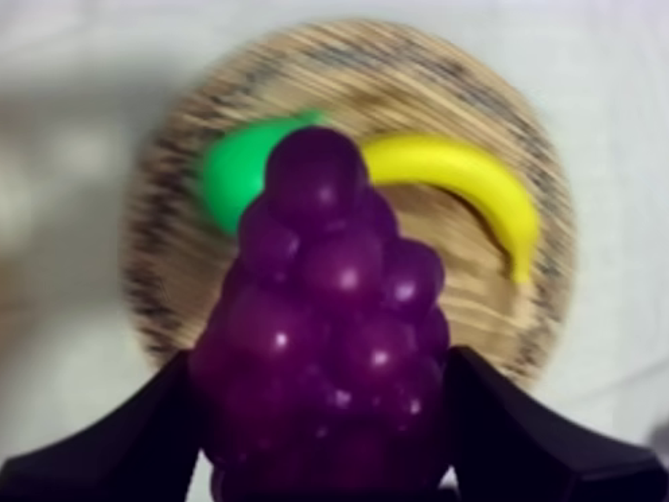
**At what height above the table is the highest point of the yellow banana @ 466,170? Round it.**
Around 4 cm

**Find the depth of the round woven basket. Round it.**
Around 33 cm

